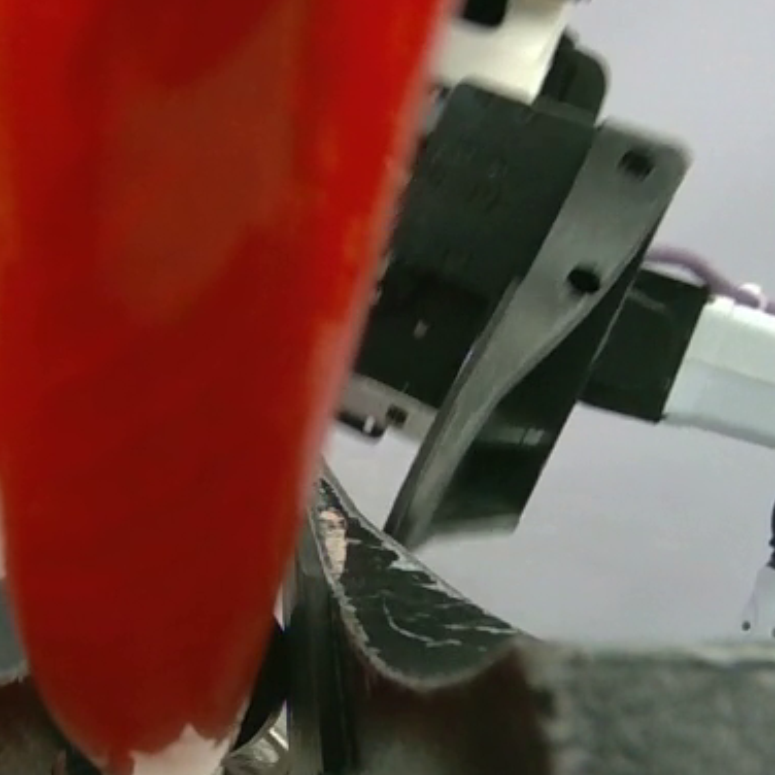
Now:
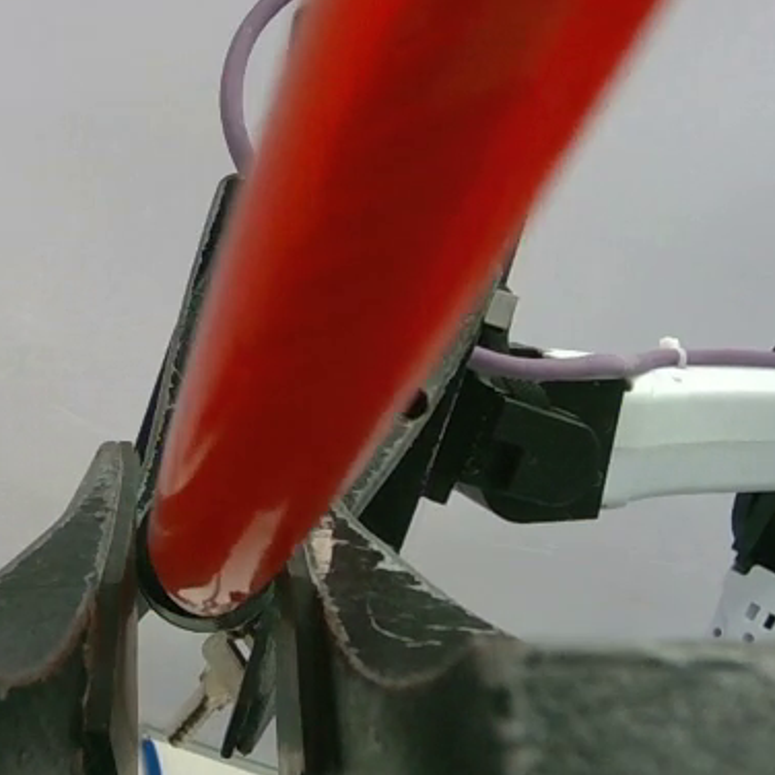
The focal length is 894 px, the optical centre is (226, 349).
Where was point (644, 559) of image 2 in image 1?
[638, 544]
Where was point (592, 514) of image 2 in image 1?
moved
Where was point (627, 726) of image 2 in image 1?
on the gripper
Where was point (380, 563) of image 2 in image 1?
on the gripper
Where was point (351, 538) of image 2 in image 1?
on the gripper
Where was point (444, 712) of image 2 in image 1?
on the gripper
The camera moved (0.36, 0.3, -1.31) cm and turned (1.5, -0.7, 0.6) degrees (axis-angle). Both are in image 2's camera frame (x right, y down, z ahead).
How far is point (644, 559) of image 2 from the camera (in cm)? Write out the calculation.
Match in image 1: (638, 544)
Lens distortion: small
Without the rotation = (638, 544) rotated by (-1.5, 0.7, -0.6) degrees = (656, 565)
Parallax in x = 656 - 644 = 12 px
Pixels from centre = 656 - 226 = 430 px
Depth = (focal length * move right - pixels from centre * move ahead) / parallax = (894 * 0.36 - 430 * (-1.31)) / 12 = (321.84 - (-563.3)) / 12 = 885.14 / 12 = 73.8 cm
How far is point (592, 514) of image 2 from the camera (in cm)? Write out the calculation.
Match in image 1: it moved, so can't triangulate
Estimated depth: about 34.0 cm
